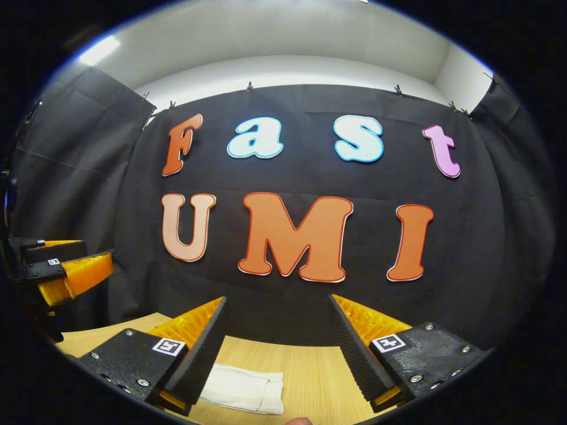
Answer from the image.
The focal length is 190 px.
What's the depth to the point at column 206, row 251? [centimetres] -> The camera is 62.5 cm from the point at column 206, row 251.
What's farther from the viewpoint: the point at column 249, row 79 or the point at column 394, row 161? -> The point at column 249, row 79 is more distant.
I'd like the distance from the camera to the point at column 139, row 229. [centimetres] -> About 69.4 cm from the camera.
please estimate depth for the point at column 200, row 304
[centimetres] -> Roughly 60.5 cm from the viewpoint.
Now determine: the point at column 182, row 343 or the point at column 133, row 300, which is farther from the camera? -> Farther: the point at column 133, row 300
